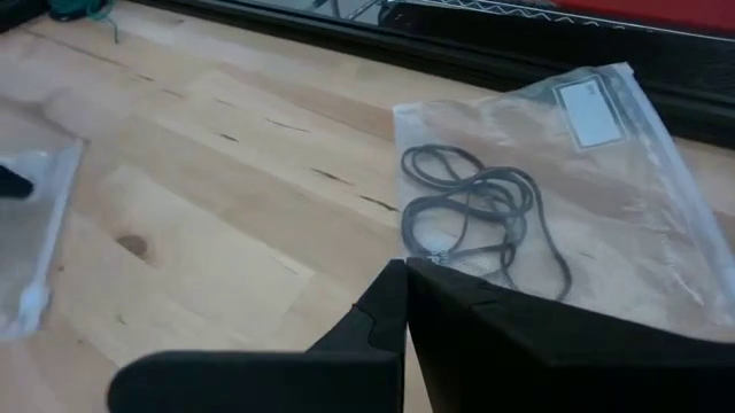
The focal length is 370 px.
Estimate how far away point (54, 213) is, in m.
0.245
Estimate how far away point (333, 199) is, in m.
0.226
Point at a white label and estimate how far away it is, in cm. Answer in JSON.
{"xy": [590, 116], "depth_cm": 22.1}
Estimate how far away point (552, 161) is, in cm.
21.8
